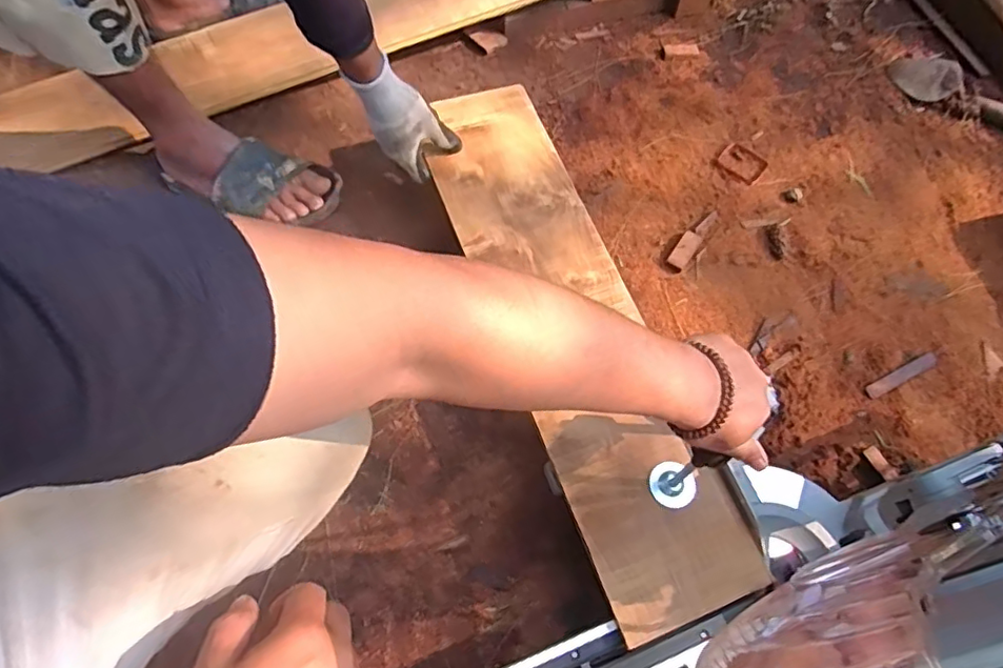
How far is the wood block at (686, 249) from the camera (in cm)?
88.0
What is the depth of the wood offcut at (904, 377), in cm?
83.0
